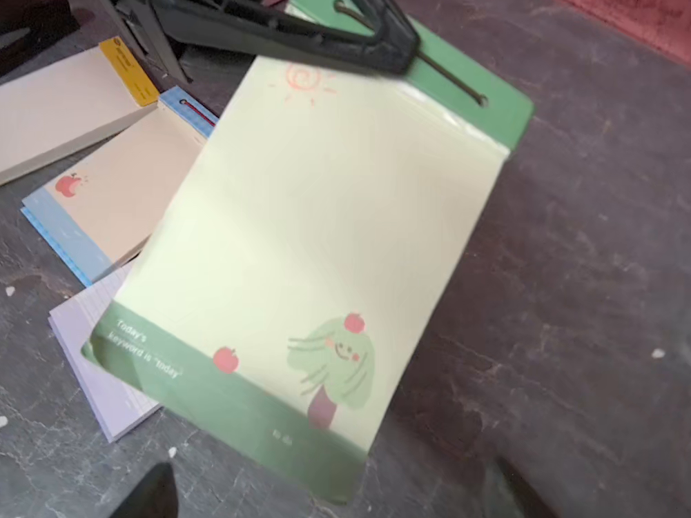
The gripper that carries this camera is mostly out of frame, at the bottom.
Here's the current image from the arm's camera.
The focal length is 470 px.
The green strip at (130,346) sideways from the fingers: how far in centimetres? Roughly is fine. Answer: Left by 6cm
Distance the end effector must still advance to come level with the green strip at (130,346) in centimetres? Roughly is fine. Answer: 4cm
